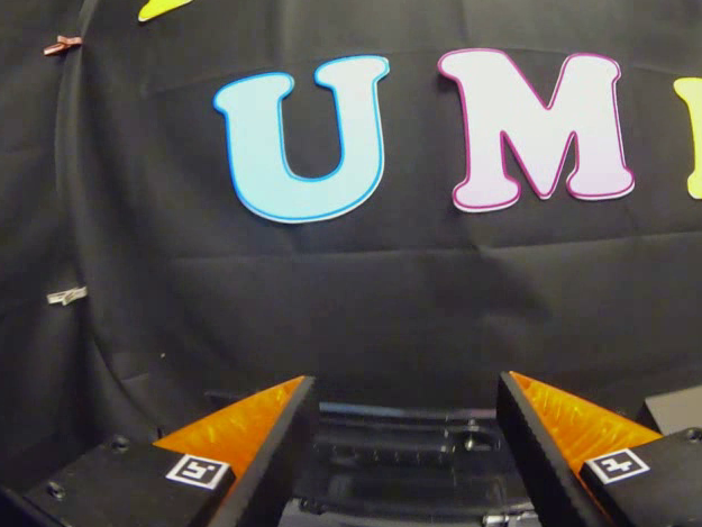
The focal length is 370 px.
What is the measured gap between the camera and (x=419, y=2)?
1.650 ft

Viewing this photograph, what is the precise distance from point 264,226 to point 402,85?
0.378 m

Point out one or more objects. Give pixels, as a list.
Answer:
- washing machine [401, 487]

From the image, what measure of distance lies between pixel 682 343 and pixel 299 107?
994 millimetres

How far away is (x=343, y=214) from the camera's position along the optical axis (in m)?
0.634

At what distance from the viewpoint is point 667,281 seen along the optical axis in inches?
21.54

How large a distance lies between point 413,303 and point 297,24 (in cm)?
64.5

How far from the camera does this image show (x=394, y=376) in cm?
69.1

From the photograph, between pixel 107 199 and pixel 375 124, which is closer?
pixel 375 124

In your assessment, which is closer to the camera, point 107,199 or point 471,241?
point 471,241

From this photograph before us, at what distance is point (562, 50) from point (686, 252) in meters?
0.536

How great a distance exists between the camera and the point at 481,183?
579 mm

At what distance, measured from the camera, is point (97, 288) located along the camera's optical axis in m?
0.756

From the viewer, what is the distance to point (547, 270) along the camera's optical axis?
59.3 centimetres

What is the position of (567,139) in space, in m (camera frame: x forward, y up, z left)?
(0.530, 0.246, -0.375)

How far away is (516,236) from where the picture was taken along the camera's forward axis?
59.2cm

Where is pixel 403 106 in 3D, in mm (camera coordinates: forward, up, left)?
(567, 305, -83)

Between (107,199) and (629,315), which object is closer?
(629,315)
